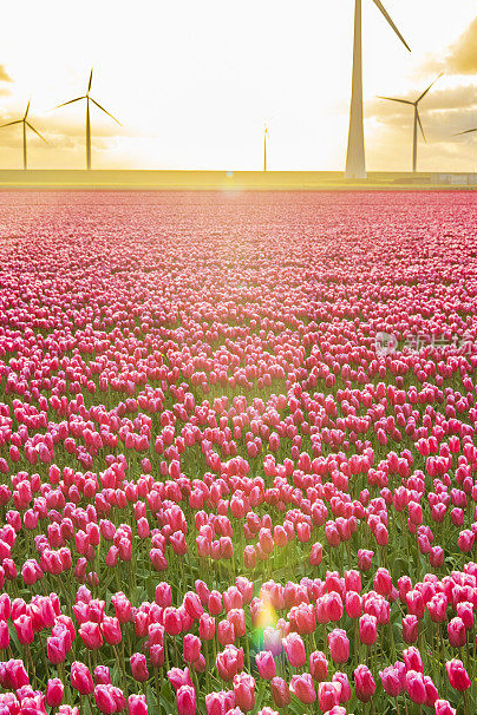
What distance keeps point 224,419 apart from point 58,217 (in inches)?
1397

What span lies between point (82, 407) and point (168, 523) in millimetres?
3555

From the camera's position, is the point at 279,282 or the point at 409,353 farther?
the point at 279,282

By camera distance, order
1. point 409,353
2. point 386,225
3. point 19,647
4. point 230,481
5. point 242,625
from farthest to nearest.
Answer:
1. point 386,225
2. point 409,353
3. point 230,481
4. point 19,647
5. point 242,625

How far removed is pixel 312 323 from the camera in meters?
11.6

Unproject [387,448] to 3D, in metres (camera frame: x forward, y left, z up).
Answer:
(7.17, -1.42, -0.87)

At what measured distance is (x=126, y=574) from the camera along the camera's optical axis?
203 inches

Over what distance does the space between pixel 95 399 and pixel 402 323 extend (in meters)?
5.19

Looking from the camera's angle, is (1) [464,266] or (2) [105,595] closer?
(2) [105,595]

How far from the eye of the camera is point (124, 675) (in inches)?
145

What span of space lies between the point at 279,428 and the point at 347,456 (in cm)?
69

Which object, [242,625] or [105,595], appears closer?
[242,625]

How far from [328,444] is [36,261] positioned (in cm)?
1648

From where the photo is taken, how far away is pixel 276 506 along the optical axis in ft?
17.6

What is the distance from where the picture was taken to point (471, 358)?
932cm

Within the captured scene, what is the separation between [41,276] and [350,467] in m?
14.6

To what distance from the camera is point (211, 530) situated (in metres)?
4.70

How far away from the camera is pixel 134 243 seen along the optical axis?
27.0 meters

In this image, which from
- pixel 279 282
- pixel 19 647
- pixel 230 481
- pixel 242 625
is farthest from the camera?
pixel 279 282

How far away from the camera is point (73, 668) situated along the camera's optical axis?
3.02m

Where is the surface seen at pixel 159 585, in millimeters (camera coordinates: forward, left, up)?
(3635, 376, -1093)

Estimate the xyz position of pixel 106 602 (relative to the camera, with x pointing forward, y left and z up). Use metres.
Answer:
(4.81, 0.83, -1.55)

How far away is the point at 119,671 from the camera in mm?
3982
